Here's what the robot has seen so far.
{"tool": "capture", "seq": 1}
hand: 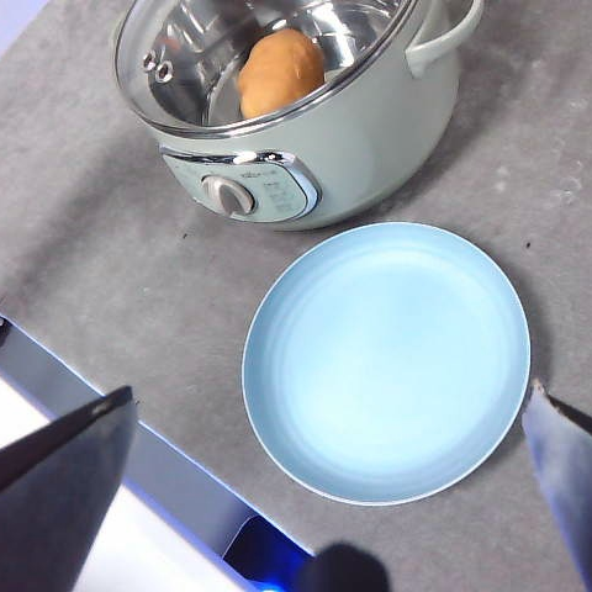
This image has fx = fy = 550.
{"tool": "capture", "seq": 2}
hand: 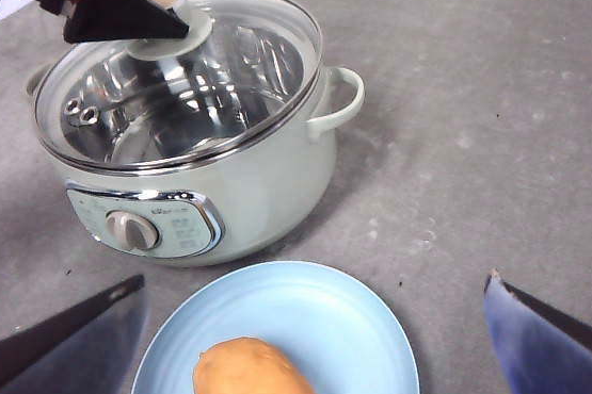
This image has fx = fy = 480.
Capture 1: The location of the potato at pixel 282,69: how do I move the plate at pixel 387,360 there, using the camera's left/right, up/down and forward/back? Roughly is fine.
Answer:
Left by 75 mm / up by 211 mm / forward by 11 mm.
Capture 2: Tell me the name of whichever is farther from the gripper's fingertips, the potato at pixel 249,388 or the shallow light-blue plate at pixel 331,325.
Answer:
The shallow light-blue plate.
